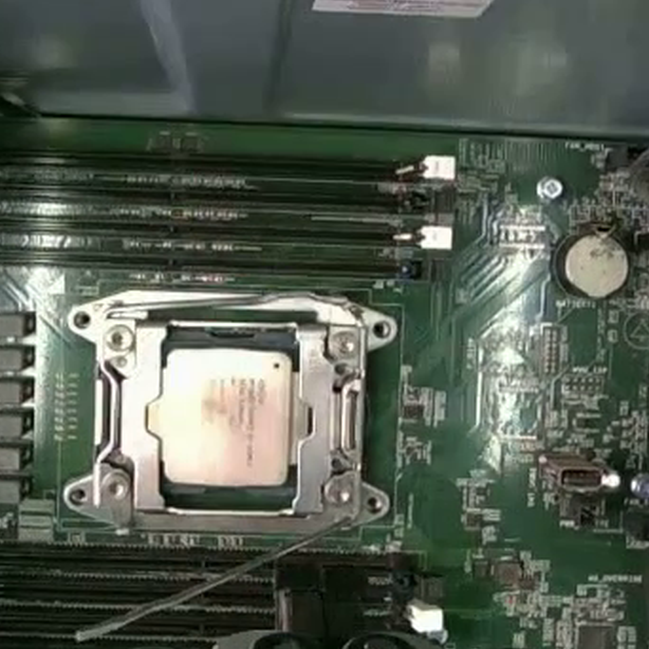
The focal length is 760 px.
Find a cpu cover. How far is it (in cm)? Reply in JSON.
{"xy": [323, 382], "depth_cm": 23.1}
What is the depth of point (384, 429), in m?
0.239
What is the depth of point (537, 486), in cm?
24.1
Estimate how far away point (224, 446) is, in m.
0.230
